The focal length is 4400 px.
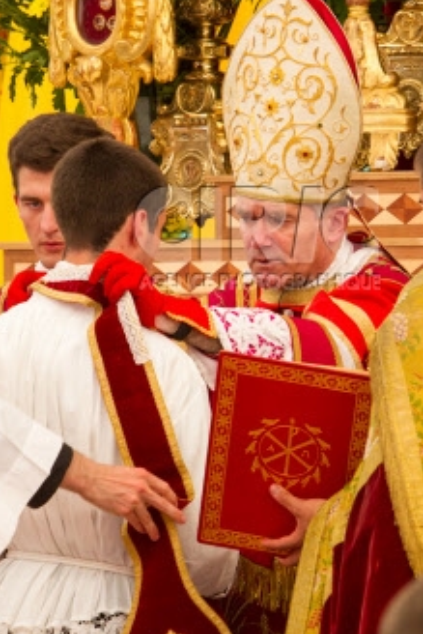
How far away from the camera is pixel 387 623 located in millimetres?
4065

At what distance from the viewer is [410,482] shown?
6.73 meters

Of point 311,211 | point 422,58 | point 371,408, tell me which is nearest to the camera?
point 371,408

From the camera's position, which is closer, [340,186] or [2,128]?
[340,186]

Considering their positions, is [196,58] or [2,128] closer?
[196,58]

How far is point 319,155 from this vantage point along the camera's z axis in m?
9.22

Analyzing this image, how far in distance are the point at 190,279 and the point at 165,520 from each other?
3.58m

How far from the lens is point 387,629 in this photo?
402 centimetres

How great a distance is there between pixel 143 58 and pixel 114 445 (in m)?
4.82

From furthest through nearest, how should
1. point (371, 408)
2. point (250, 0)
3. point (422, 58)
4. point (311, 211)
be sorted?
point (250, 0)
point (422, 58)
point (311, 211)
point (371, 408)

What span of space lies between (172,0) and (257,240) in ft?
14.1

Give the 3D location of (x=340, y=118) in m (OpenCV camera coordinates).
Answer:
(0.28, -0.42, 9.34)

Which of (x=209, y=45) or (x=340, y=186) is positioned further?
(x=209, y=45)

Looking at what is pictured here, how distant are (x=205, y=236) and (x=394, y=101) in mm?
741

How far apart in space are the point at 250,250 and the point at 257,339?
2.68 ft

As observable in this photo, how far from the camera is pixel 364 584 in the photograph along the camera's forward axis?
273 inches

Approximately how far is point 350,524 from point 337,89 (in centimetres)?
243

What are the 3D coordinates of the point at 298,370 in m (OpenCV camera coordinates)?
(0.15, 0.09, 7.36)

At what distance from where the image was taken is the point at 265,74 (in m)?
9.52

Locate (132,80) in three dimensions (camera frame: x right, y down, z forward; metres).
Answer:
(-0.22, -0.67, 12.40)

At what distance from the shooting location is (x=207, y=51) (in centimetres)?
1284

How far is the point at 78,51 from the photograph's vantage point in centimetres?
1231

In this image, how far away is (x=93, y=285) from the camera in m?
7.60
